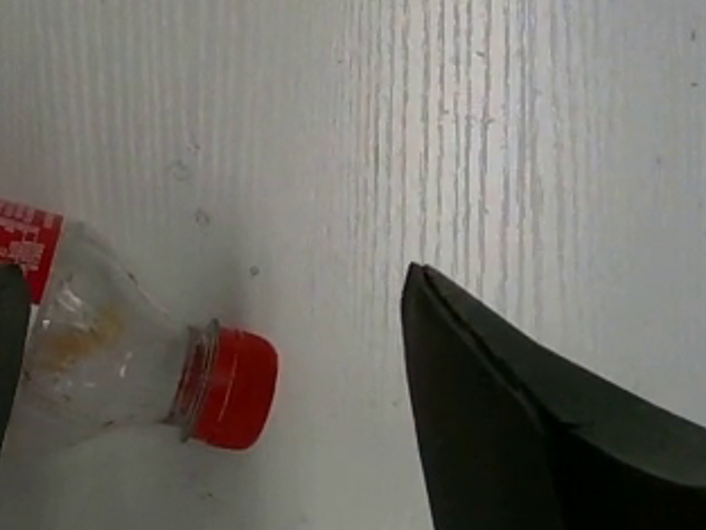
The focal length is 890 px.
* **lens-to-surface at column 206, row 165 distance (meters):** 0.244
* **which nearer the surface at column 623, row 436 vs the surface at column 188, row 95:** surface at column 623, row 436
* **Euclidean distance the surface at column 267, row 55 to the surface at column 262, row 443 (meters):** 0.109
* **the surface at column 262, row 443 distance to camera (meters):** 0.253
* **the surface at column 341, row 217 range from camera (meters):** 0.250
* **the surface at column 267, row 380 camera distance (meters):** 0.226
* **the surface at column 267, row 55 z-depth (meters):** 0.243
